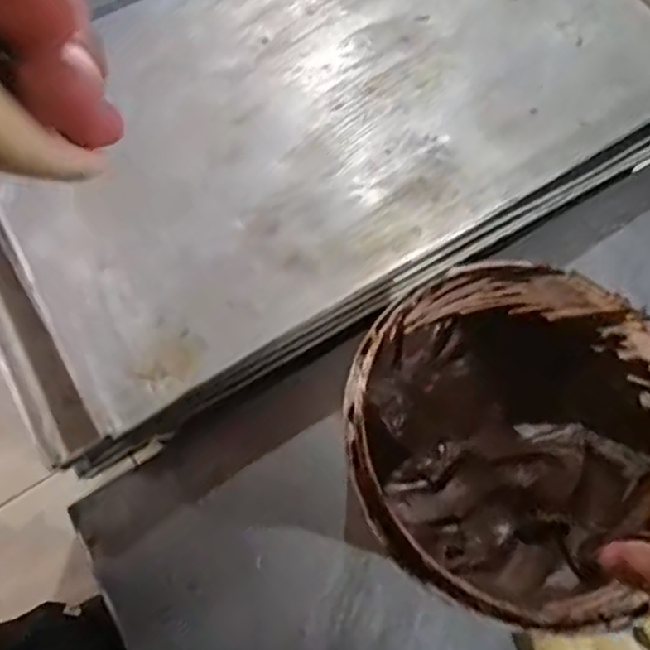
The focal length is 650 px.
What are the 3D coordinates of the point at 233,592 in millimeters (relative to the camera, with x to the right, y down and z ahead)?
(-75, 212, 532)

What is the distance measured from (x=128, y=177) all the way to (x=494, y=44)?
15.66 inches

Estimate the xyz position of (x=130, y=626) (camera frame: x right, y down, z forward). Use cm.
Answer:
(-15.4, 23.5, 51.8)

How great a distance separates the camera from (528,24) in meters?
0.677

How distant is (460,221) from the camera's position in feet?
1.966

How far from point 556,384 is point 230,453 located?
0.270 m

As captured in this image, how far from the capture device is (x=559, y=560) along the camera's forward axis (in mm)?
461

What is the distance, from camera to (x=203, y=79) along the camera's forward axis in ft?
2.080

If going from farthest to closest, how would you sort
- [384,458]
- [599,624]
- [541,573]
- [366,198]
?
[366,198] → [384,458] → [541,573] → [599,624]

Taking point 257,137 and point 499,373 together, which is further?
point 257,137

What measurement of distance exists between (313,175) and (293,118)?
0.066m

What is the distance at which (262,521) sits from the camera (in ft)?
1.808

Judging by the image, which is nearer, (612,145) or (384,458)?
(384,458)

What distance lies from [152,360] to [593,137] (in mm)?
446

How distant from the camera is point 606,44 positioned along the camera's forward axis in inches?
26.42

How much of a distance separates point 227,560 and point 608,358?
1.094ft

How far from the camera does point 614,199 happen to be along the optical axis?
26.36 inches

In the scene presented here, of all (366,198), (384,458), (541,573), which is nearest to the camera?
(541,573)

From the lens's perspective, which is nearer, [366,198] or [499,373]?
[499,373]

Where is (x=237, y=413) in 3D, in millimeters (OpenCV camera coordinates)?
(-79, 78, 578)

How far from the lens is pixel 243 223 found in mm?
591

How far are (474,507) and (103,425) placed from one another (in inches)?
11.18

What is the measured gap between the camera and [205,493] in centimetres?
55.7
